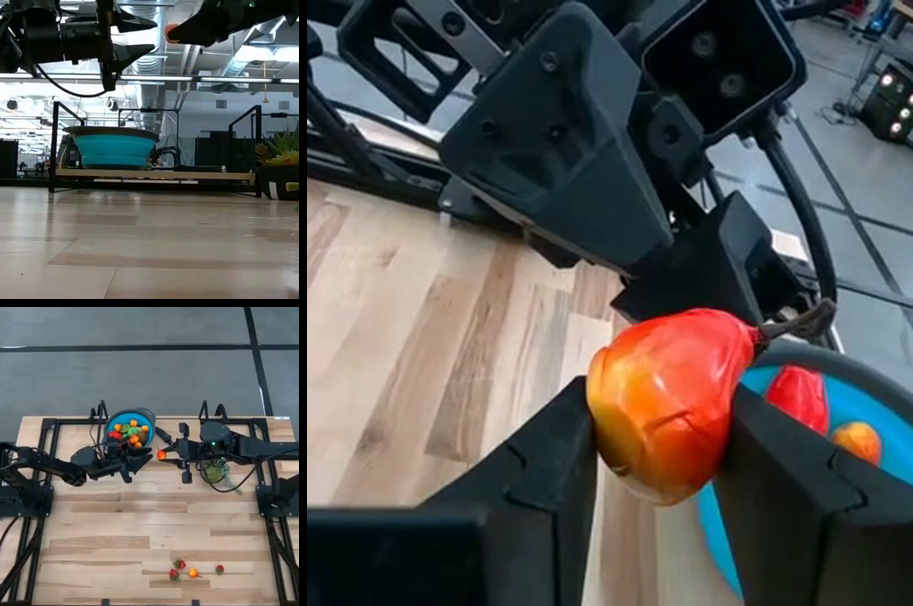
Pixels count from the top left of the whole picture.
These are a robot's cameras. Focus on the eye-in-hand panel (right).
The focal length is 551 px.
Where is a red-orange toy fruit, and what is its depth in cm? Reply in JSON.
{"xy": [671, 404], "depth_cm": 8.4}
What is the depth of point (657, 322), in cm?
9.6
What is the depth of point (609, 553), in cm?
36.6
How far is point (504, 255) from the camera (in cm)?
57.0
